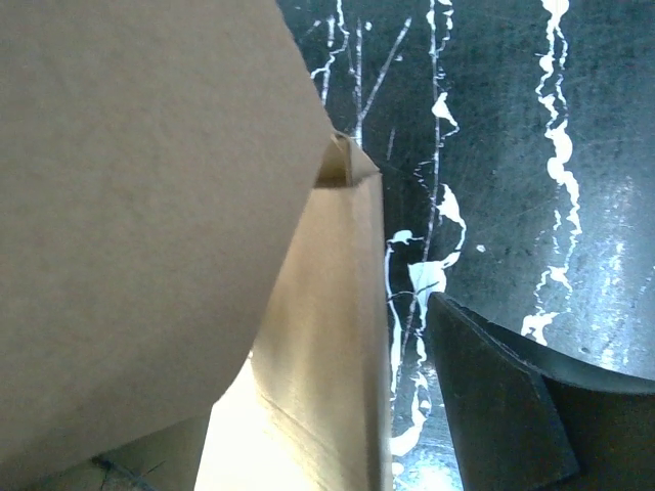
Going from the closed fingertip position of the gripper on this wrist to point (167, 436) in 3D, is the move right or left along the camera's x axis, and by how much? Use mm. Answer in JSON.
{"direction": "left", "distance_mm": 37}

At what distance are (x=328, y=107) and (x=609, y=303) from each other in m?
0.122

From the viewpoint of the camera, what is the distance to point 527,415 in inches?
2.95

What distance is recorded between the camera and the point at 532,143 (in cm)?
13.5

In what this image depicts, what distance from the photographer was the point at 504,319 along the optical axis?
149mm

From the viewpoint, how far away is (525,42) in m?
0.129

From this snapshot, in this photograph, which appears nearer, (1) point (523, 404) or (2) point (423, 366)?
(1) point (523, 404)

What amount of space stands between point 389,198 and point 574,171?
6.3 centimetres

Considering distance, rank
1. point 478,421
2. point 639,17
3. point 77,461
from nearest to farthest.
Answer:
point 77,461
point 478,421
point 639,17

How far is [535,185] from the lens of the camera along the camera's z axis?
0.450 feet

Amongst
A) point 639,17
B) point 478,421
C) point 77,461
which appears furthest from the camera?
point 639,17

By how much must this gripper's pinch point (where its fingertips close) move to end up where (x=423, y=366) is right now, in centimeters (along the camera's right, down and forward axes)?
(3.8, 2.7, 1.0)

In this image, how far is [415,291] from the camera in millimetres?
153

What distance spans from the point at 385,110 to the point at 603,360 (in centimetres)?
12.0

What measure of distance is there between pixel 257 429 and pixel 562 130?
169 mm

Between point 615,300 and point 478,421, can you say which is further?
point 615,300

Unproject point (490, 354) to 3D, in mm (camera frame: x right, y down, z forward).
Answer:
(37, 24, 92)

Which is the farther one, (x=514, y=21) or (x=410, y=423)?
(x=410, y=423)

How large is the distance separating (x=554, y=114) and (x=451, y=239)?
53mm

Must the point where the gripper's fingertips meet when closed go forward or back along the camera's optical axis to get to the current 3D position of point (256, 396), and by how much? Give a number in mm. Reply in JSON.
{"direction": "forward", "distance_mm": 25}

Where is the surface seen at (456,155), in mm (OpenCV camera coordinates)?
(44, -33, 141)

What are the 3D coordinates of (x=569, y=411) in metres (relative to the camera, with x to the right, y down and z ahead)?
(0.037, 0.025, 0.062)

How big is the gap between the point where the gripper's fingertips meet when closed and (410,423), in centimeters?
6.5

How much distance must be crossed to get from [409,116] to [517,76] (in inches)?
1.45

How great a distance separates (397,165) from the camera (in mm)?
145

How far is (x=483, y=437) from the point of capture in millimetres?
96

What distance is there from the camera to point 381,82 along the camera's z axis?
0.461ft
